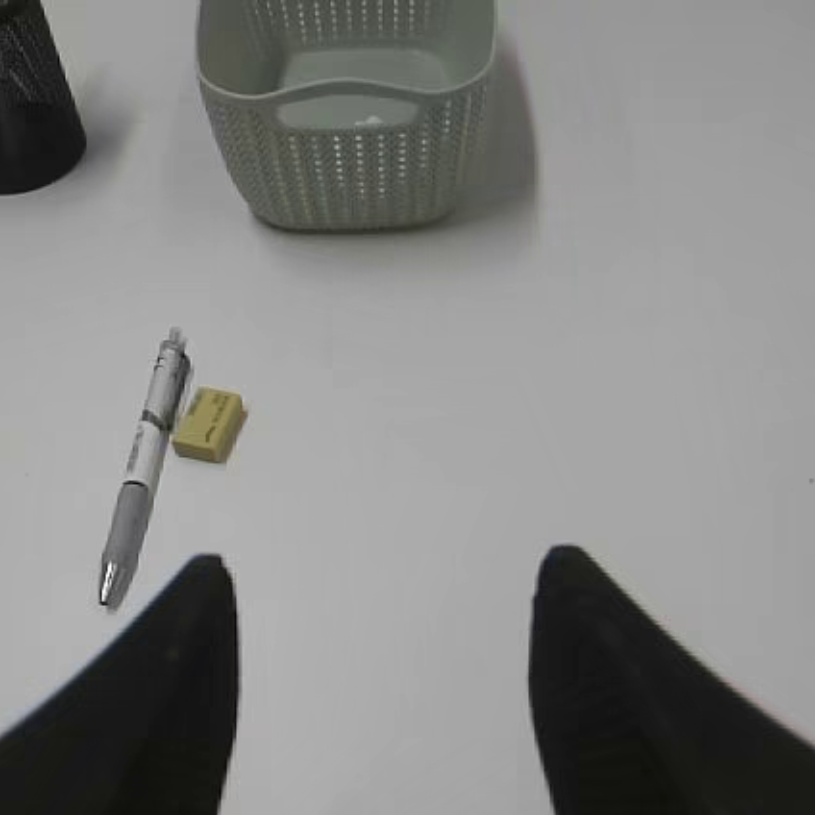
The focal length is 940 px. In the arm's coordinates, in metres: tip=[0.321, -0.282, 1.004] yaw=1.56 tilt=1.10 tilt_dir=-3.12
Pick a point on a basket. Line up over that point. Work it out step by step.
Basket: pixel (358, 162)
Where the gripper would land: below the image
Gap right in the image ≈ -0.018 m
Gap up in the image ≈ 0.324 m
Image right, in the arm's axes = (cos(yaw), sin(yaw)) = (cos(1.56), sin(1.56)) = (0.011, 1.000)
Image up, in the arm's axes = (-sin(yaw), cos(yaw)) = (-1.000, 0.011)
Move = gap right × image right + gap up × image up = -0.018 × (0.011, 1.000) + 0.324 × (-1.000, 0.011) = (-0.324, -0.014) m
Target = tip + move = (0.321, -0.282) + (-0.324, -0.014) = (-0.003, -0.296) m
Length of the move = √((-0.324)² + (-0.014)²) = 0.324 m
Lined up before moving (within 0.02 m)? 0.324 ≥ 0.02, so no
